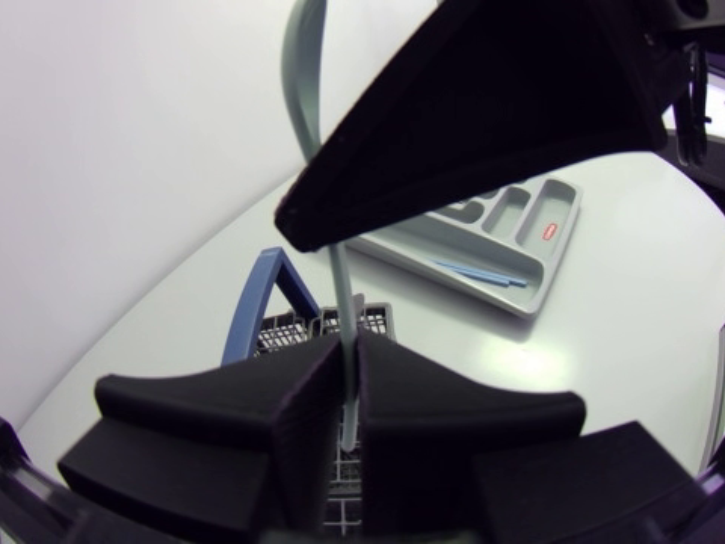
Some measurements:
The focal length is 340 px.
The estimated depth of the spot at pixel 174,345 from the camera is 47.9 centimetres.
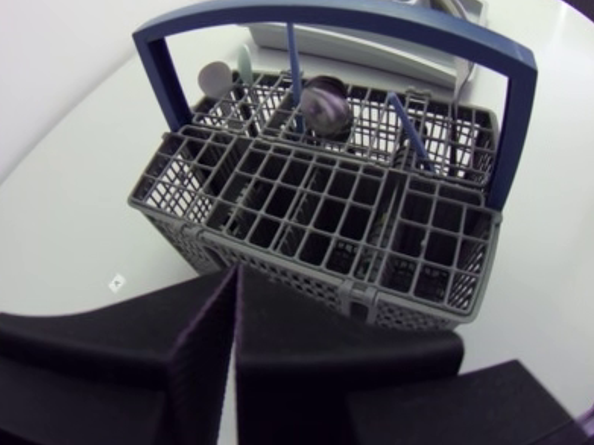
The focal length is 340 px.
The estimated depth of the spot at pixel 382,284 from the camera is 16.3 centimetres.
